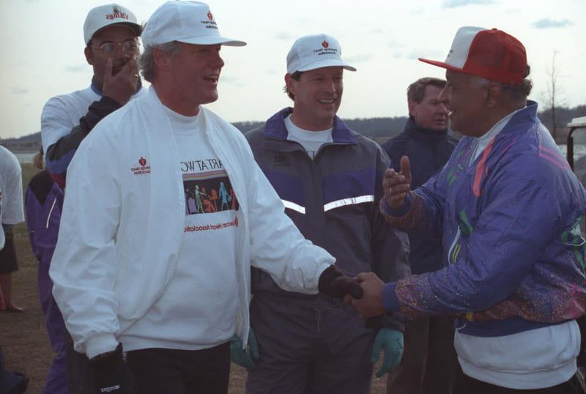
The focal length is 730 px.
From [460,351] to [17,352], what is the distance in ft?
18.0

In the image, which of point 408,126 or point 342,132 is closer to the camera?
point 342,132

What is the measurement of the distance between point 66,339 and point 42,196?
6.40 ft

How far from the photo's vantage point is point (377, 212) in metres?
3.97

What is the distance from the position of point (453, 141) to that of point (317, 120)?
1.92m

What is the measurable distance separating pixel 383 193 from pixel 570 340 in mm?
1266

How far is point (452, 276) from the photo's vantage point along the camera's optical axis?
3148 millimetres

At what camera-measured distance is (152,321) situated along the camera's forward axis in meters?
2.84

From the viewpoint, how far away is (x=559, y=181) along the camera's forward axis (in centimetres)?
294

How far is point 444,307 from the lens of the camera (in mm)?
3191

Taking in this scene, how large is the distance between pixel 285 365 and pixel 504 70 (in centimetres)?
180

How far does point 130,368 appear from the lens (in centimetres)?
281

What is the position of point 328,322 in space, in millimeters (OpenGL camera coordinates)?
(182, -642, -3750)

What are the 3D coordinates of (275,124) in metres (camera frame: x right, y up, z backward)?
(-0.10, 0.40, -4.01)

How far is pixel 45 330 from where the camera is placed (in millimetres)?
8203

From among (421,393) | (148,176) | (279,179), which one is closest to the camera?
(148,176)

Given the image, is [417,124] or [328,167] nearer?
[328,167]

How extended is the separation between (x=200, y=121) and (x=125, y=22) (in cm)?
89

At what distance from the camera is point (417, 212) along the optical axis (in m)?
3.70

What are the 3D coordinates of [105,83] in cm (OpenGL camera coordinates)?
(-90, 55, -354)

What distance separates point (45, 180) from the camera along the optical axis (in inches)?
182

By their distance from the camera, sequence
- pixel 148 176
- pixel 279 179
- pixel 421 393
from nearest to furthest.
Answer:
1. pixel 148 176
2. pixel 279 179
3. pixel 421 393

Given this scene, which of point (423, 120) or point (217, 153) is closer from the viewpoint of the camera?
point (217, 153)
